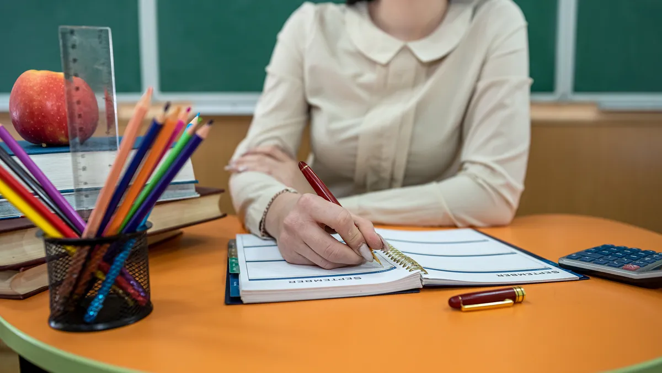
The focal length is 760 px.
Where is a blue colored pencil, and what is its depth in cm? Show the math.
Position in the image: (140, 219)
Opposite edges: (85, 319), (208, 123)
Size in the image = √((208 - 85)² + (319 - 123)²) = 231 px
True size ≈ 16.5 cm
Depth = focal length × true size / size in the image = 760 × 16.5 / 231 = 54.3 cm
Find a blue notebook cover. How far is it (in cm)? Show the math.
Position in the image: (237, 299)
Opposite edges: (225, 287), (420, 292)
Size in the image = √((420 - 225)² + (292 - 287)²) = 195 px
True size ≈ 16.2 cm
Depth = focal length × true size / size in the image = 760 × 16.2 / 195 = 63.1 cm
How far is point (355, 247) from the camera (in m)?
0.66
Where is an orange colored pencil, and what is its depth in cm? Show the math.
Position in the image: (106, 196)
Opposite edges: (62, 300), (149, 87)
Size in the image = √((149 - 62)² + (300 - 87)²) = 230 px
True size ≈ 16.0 cm
Depth = focal length × true size / size in the image = 760 × 16.0 / 230 = 52.9 cm
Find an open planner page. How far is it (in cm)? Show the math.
Position in the image: (472, 259)
Opposite edges: (378, 231), (577, 279)
Size in the image = √((577 - 378)² + (279 - 231)²) = 205 px
True size ≈ 19.4 cm
Depth = focal length × true size / size in the image = 760 × 19.4 / 205 = 71.9 cm
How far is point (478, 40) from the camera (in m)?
1.04
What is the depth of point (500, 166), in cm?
96.7
